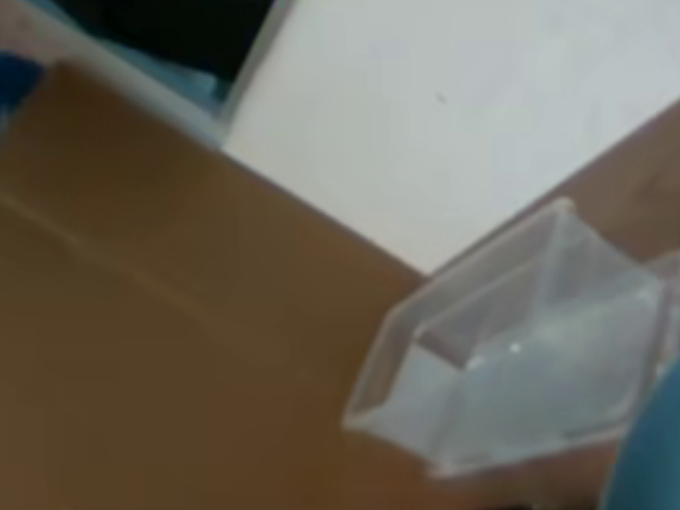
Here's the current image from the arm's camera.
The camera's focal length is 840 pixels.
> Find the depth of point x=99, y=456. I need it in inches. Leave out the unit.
40.2
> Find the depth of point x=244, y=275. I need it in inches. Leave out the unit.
45.2
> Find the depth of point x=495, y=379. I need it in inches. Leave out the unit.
22.8
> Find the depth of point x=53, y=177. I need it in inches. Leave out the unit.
43.1
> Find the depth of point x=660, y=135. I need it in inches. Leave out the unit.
29.4
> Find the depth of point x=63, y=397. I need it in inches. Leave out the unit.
40.3
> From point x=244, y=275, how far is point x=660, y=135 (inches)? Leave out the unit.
23.4
